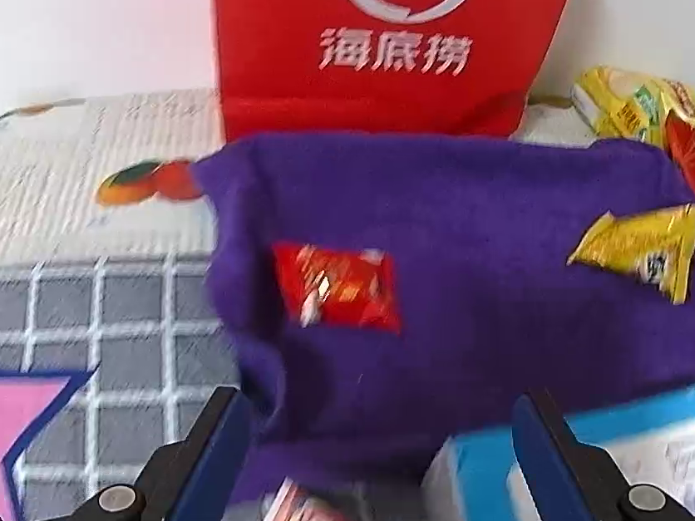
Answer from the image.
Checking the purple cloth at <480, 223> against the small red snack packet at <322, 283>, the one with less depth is the small red snack packet.
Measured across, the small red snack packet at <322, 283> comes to 4 centimeters.
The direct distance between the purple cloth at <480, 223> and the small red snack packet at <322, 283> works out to 13 centimeters.
